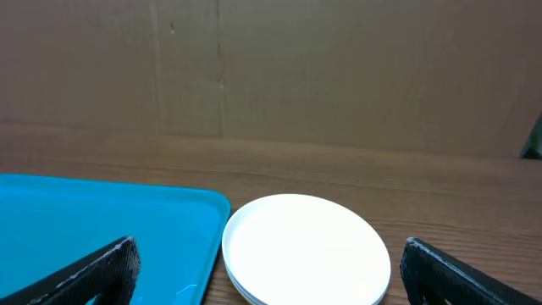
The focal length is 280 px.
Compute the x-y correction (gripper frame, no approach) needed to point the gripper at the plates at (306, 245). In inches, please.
Move the gripper 1.8 in right and 7.0 in down.
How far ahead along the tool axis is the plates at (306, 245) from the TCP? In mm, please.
Estimated 191 mm.
